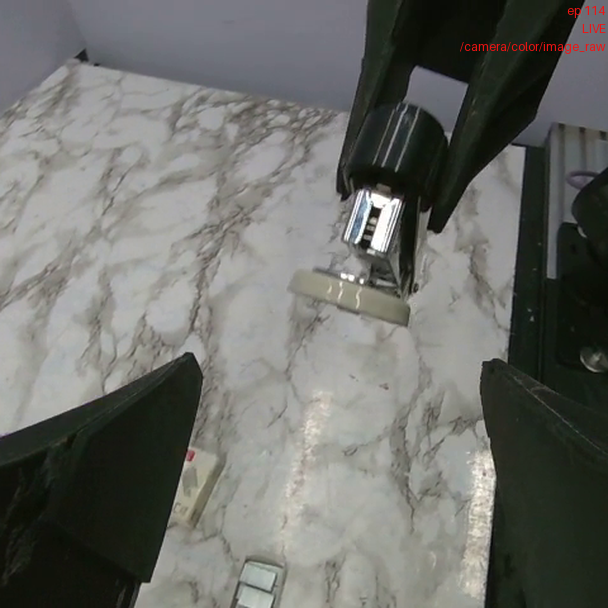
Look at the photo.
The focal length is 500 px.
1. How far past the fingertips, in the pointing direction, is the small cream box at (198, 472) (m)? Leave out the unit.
0.068
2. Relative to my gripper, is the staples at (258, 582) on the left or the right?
left
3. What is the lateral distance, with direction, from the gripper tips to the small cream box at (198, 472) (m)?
left 0.119
